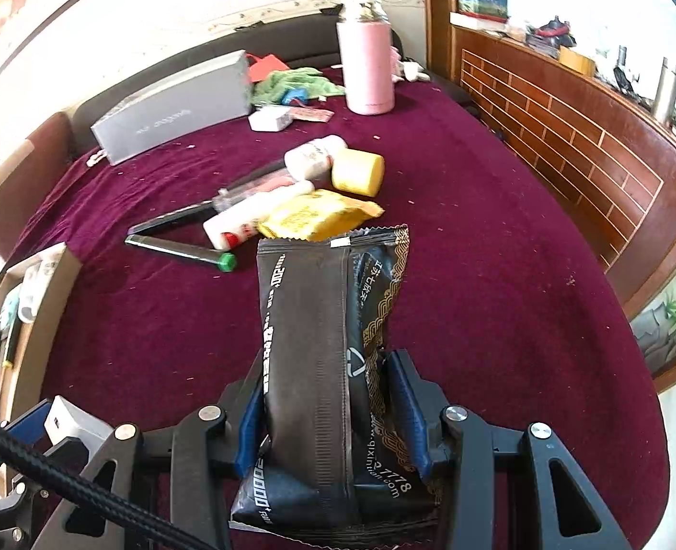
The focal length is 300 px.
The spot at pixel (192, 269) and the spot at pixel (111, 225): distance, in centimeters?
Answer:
approximately 18.2 centimeters
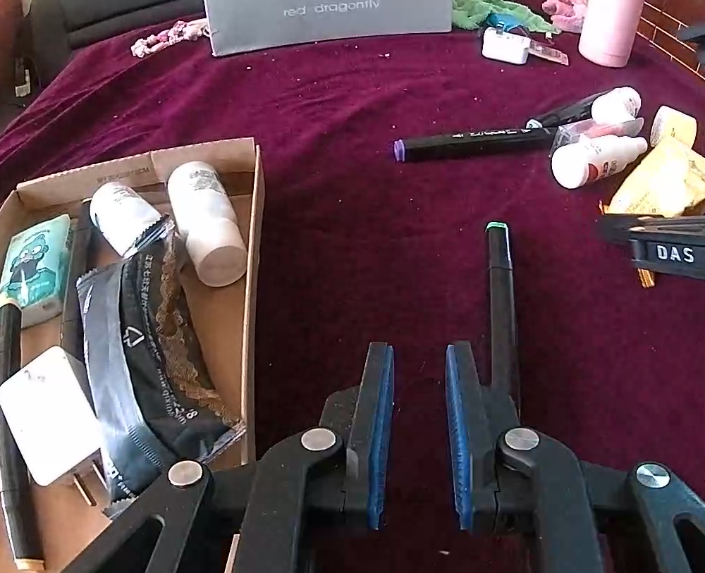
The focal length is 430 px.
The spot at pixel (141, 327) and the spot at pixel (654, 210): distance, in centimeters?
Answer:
approximately 26.1 centimeters
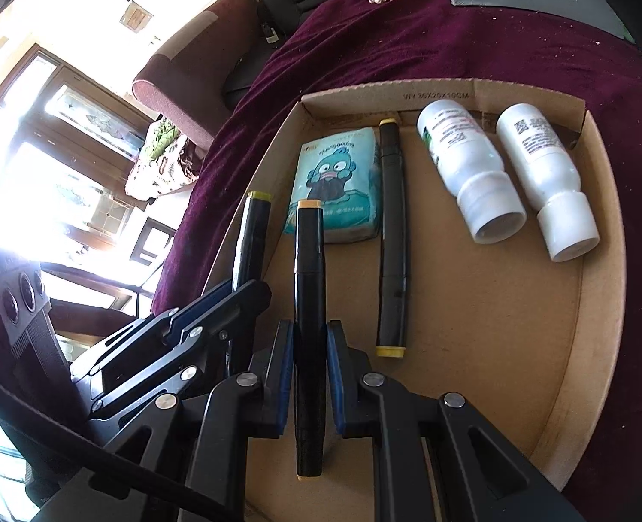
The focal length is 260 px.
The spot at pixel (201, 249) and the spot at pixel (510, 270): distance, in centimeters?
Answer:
approximately 23.0 centimeters
